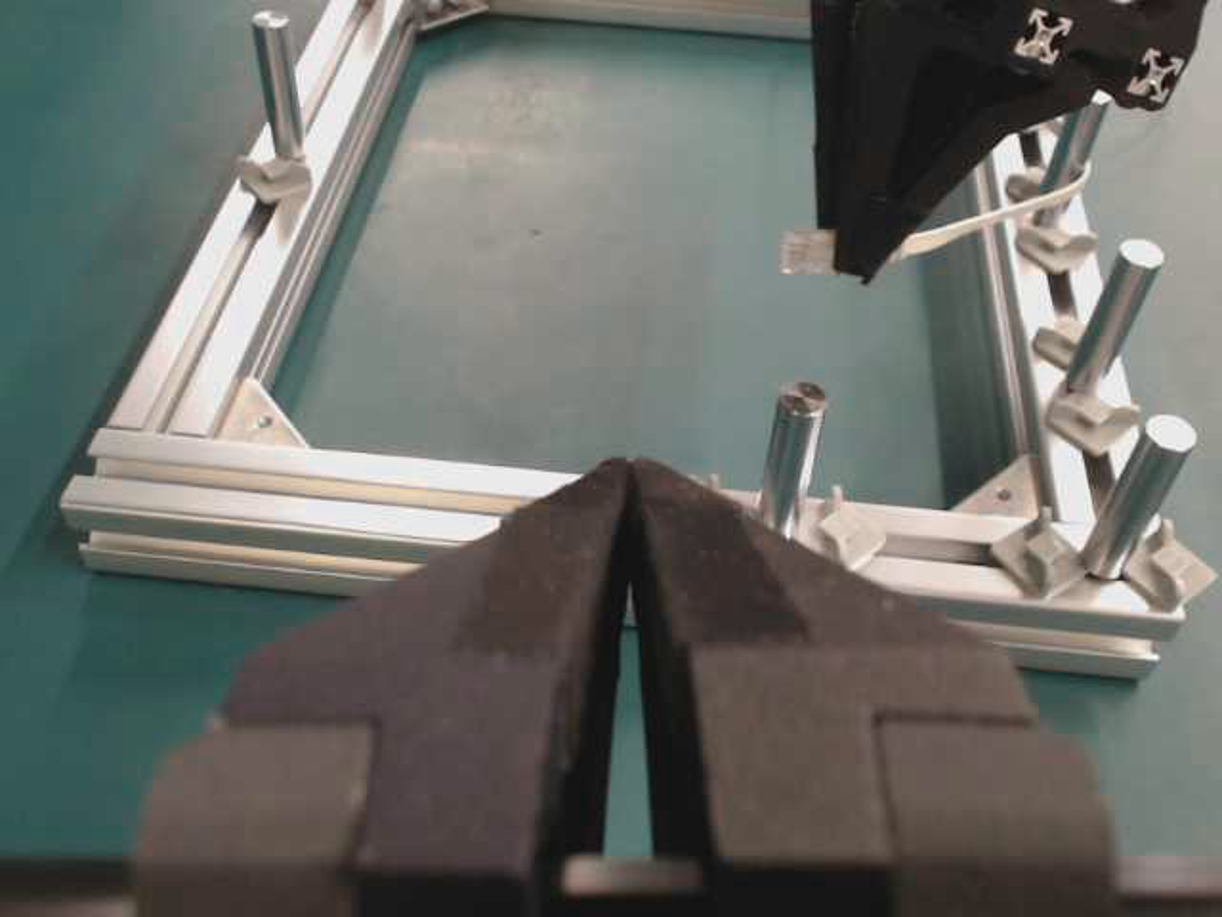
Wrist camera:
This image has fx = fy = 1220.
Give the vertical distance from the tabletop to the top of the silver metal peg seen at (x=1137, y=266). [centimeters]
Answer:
8.3
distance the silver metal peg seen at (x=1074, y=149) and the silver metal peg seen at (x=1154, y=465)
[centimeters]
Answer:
15.3
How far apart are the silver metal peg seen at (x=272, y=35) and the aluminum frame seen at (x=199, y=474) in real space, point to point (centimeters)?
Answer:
15.9
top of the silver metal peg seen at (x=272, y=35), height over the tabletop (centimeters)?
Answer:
8.2
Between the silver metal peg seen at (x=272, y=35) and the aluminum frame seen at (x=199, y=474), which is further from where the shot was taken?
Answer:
silver metal peg
